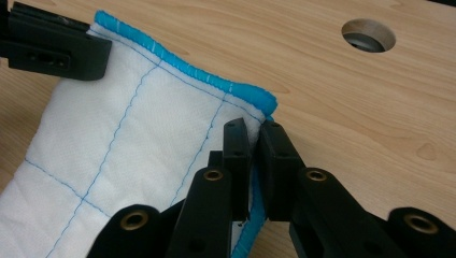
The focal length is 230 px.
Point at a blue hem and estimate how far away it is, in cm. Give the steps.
Location: (251, 94)
Endpoints: (96, 15), (275, 108)
Size in the image = √((275 - 96)² + (108 - 15)²) = 202 px
True size ≈ 8.9 cm
Depth = focal length × true size / size in the image = 230 × 8.9 / 202 = 10.1 cm
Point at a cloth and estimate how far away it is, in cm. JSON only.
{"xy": [130, 131], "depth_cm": 11.4}
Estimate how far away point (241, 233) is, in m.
0.095
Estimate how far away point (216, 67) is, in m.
0.208
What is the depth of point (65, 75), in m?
0.100
